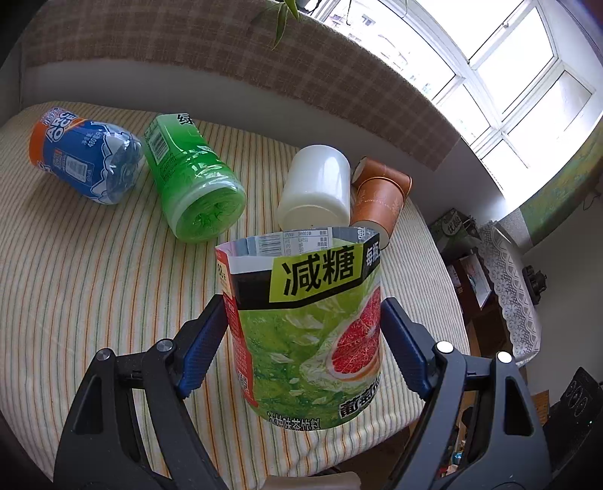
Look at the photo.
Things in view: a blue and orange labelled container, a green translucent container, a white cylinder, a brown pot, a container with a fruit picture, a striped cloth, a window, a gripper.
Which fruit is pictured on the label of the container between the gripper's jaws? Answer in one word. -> Grapefruit
Compute the norm of the vector from the grapefruit green tea bottle located at 309,328 to the spot at pixel 239,294. -> 2.7cm
Find the distance between the grapefruit green tea bottle located at 309,328 and the camera. -> 7.6cm
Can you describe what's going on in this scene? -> A black gripper has its jaws on either side of a container with a green fruit label, above a surface covered in striped cloth. Behind it are a blue and orange labelled container, a green translucent one, a white one and some brown pots. A bright window is at the upper right.
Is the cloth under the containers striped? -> Yes, the cloth has stripes.
